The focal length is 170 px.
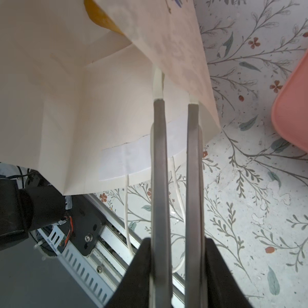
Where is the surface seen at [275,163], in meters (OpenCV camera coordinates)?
(0.147, 0.011, 0.188)

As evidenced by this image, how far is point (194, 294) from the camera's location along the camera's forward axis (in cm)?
7.0

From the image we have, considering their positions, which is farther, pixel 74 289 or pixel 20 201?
pixel 74 289

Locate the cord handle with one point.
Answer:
(126,213)

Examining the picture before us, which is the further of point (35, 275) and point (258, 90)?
point (35, 275)

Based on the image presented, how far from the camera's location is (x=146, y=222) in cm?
26.9

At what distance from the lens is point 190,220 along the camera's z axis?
79 millimetres

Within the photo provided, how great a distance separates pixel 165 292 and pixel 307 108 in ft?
0.733

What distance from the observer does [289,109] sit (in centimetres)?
18.0

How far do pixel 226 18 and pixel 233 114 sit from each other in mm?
128

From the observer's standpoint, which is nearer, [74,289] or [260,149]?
[260,149]

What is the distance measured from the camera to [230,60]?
218mm

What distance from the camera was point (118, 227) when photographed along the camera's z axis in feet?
0.957

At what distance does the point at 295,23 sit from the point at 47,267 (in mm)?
540

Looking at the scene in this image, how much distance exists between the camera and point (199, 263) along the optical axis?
0.239ft

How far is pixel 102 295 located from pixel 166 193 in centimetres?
30.5

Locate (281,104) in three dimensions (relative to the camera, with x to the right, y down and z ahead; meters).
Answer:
(0.153, -0.055, 0.183)

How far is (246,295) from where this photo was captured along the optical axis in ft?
0.653
